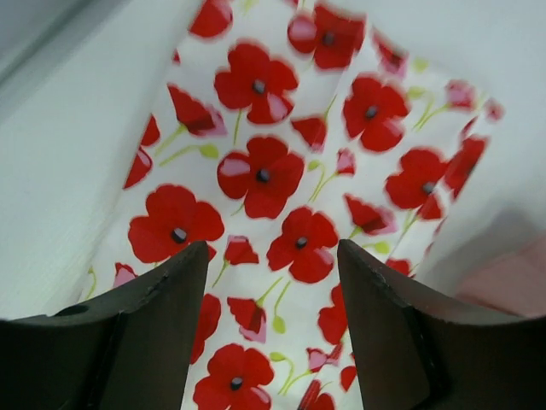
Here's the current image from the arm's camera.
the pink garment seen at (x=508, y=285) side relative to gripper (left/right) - right
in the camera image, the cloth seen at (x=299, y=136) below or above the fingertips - above
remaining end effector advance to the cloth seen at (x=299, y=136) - 12.5 cm
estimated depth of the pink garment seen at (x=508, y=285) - 26.0 cm
